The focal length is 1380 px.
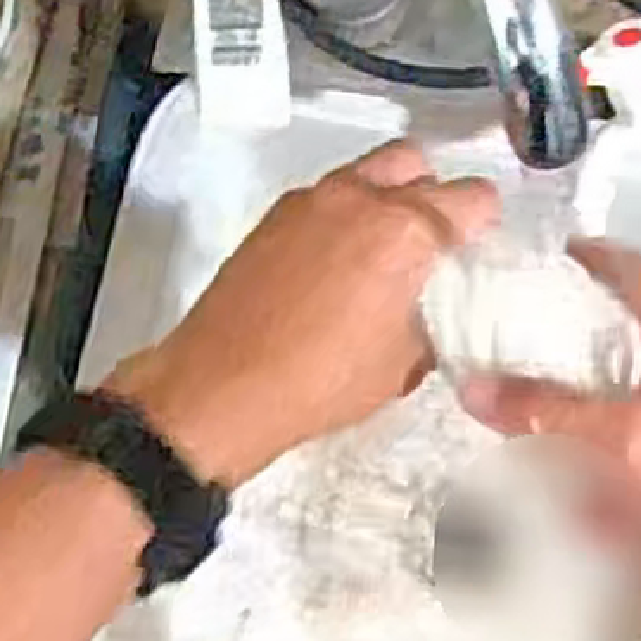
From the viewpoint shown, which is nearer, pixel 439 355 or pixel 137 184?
pixel 439 355

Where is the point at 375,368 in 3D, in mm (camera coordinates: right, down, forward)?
(19, 16, 469)

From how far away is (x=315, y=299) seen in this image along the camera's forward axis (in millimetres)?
451

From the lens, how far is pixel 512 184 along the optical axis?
660 millimetres

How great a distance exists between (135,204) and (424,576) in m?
0.293

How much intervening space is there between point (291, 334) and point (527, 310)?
0.089 metres

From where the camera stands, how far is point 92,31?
0.771 metres

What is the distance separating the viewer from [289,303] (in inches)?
17.62

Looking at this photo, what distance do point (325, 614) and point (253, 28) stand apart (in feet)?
1.293

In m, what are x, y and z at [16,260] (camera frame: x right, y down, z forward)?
(-0.160, -0.032, 0.729)

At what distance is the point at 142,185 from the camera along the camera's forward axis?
772mm

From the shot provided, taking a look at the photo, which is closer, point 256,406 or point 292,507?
point 256,406

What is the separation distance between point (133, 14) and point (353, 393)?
0.397m

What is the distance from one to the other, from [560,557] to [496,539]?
1.57 inches

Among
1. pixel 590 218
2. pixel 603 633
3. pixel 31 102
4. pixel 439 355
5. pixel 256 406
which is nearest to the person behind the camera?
pixel 256 406

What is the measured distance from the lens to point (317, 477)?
0.883m

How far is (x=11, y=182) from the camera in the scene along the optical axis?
0.738 m

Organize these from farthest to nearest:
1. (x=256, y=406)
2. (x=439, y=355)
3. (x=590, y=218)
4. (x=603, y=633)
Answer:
(x=603, y=633) > (x=590, y=218) > (x=439, y=355) > (x=256, y=406)

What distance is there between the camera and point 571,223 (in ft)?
2.192

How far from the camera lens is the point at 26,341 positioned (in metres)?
0.723

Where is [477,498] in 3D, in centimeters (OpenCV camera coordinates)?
(9.7, 10.8, 86.2)

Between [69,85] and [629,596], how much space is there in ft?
1.445
